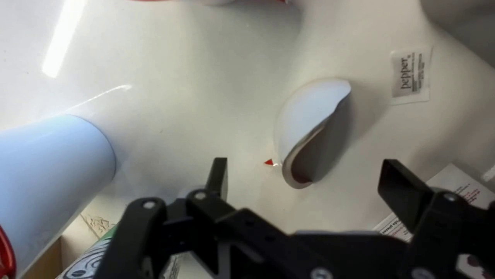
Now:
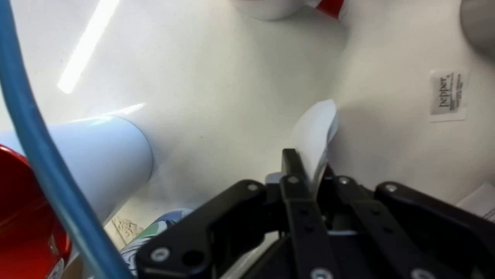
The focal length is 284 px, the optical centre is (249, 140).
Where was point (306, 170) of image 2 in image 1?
moved
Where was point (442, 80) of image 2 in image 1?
[403, 60]
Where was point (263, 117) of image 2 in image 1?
[222, 108]
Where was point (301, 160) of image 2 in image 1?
moved
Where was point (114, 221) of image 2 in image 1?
[86, 219]
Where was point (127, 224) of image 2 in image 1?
[99, 221]
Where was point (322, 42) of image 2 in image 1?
[275, 26]
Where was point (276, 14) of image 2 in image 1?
[223, 0]
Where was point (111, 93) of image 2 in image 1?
[62, 91]
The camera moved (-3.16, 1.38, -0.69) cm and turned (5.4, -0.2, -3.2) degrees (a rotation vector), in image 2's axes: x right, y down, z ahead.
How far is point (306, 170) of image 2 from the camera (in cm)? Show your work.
Match in image 1: it moved, so can't triangulate
Depth by eye ≈ 15.6 cm
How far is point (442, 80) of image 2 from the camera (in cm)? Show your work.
Match in image 1: (403, 60)
Lens distortion: small
Corrected for the turn = (403, 60) rotated by (-5.4, 0.2, 3.2) degrees = (405, 97)
Shift in x = 405 - 442 = -37 px
Pixels from centre = 405 - 249 = 156 px
Depth = (focal length × move right - pixels from centre × move ahead) / shift = (284 × (-3.16) - 156 × (-0.69)) / (-37) = (-897.44 - (-107.64)) / (-37) = -789.8 / (-37) = 21.3 cm
